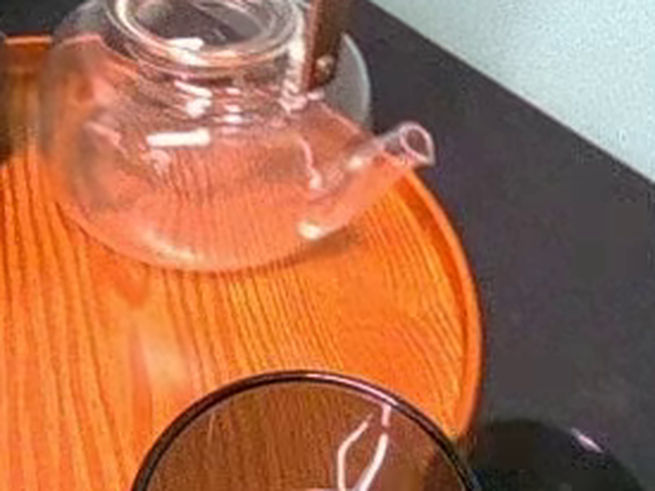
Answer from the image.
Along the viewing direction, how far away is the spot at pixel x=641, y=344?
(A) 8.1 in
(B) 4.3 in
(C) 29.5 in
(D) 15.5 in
D

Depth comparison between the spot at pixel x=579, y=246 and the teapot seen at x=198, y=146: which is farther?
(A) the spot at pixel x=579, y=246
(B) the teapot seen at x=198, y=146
A

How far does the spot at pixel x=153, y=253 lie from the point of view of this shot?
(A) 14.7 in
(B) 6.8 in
A

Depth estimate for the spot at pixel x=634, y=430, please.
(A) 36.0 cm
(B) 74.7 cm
A

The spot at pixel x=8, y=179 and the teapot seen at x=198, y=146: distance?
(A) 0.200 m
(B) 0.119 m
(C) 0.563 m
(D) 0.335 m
B

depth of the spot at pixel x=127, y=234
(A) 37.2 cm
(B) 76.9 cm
A

